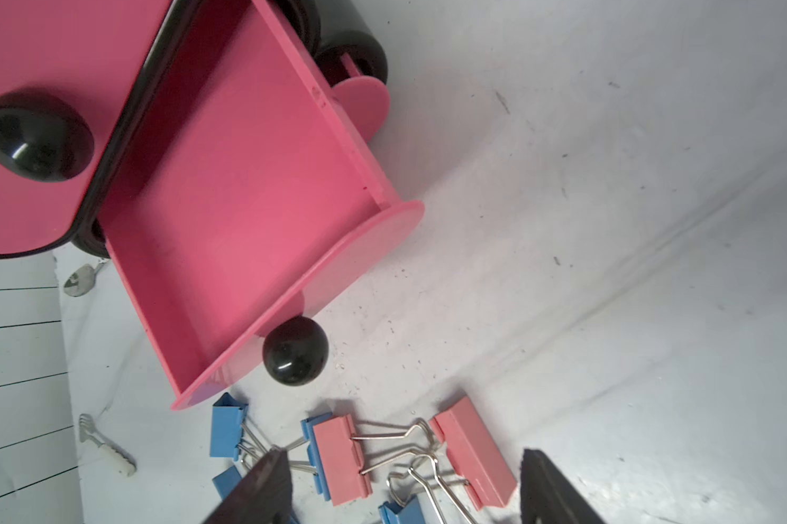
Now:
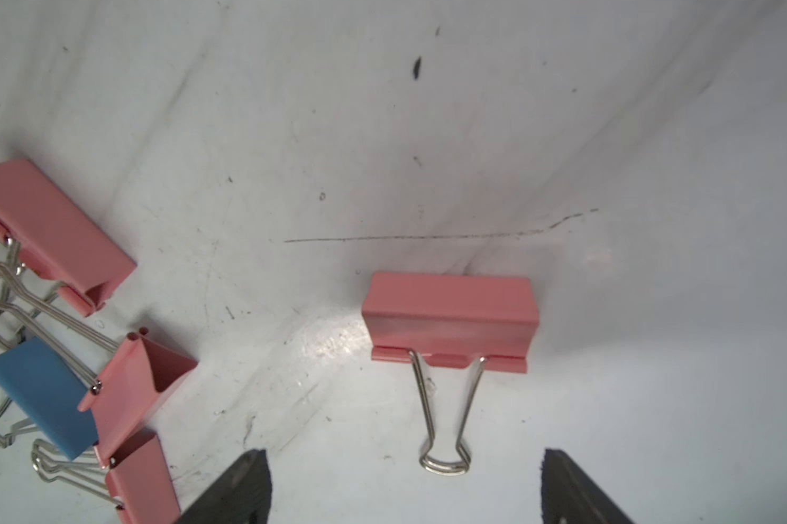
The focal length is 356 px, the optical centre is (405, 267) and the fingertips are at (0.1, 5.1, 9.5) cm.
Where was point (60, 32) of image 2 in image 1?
[523, 342]
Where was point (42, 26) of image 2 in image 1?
[512, 336]
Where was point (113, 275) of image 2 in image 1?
[511, 494]
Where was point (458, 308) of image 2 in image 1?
out of view
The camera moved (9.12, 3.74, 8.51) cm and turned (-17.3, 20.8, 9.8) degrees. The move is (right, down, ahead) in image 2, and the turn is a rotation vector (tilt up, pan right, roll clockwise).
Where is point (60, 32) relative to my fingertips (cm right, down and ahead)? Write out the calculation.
Same point in image 1: (523, 342)
Lens distortion: small
Without the rotation = (523, 342) rotated by (17.3, -20.8, -9.8) degrees = (390, 223)
Disparity in x = 390 - 60 = 330 px
Pixels from centre = 390 - 405 = -15 px
Depth = (focal length * move right - pixels from centre * move ahead) / disparity = (356 * 9.12 - (-15) * 8.51) / 330 = (3246.72 - (-127.65)) / 330 = 3374.37 / 330 = 10.2 cm
Right of the camera: about -9.9 cm
Down from the camera: about -6.3 cm
From the fingertips = (right, down, depth) - fingertips = (-9.9, -6.3, 10.2) - (0.1, 5.1, 9.5) = (-10.0, -11.4, 0.7) cm
Between the fingers? no
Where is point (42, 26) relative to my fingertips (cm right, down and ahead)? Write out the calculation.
Same point in image 1: (512, 336)
Lens distortion: small
Without the rotation = (512, 336) rotated by (17.3, -20.8, -9.8) degrees = (380, 219)
Disparity in x = 380 - 42 = 338 px
Pixels from centre = 380 - 405 = -25 px
Depth = (focal length * move right - pixels from centre * move ahead) / disparity = (356 * 9.12 - (-25) * 8.51) / 338 = (3246.72 - (-212.75)) / 338 = 3459.47 / 338 = 10.2 cm
Right of the camera: about -10.4 cm
Down from the camera: about -6.5 cm
From the fingertips = (right, down, depth) - fingertips = (-10.4, -6.5, 10.2) - (0.1, 5.1, 9.5) = (-10.5, -11.6, 0.7) cm
Between the fingers? no
